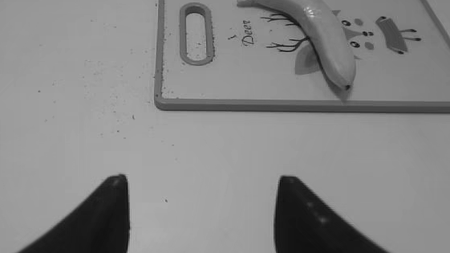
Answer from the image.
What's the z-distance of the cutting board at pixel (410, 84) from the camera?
43.6 centimeters.
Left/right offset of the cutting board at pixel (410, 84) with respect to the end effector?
Right 23.2 centimeters.
